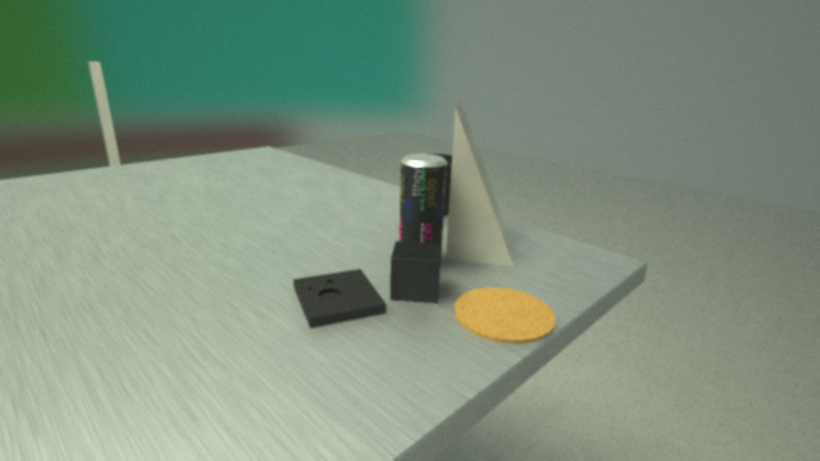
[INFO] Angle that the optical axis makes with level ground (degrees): 21
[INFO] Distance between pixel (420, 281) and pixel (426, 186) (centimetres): 10.8
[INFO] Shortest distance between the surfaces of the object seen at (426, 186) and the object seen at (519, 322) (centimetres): 6.6
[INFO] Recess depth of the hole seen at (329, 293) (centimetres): 0.5
